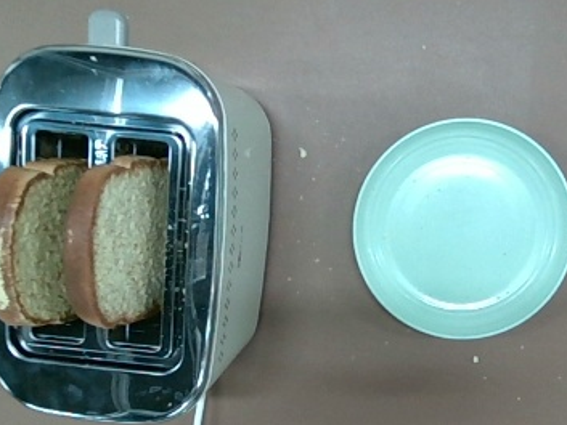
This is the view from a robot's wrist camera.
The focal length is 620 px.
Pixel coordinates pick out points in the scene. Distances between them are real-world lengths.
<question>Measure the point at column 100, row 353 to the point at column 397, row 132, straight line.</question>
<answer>around 31.2 cm</answer>
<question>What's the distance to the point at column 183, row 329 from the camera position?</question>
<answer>around 42.2 cm</answer>
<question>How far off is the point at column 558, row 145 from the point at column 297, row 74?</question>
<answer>around 24.5 cm</answer>
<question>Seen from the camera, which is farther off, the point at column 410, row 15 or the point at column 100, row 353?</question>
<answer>the point at column 410, row 15</answer>
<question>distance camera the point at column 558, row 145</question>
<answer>around 54.2 cm</answer>
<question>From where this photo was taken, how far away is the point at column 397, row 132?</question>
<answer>around 56.6 cm</answer>
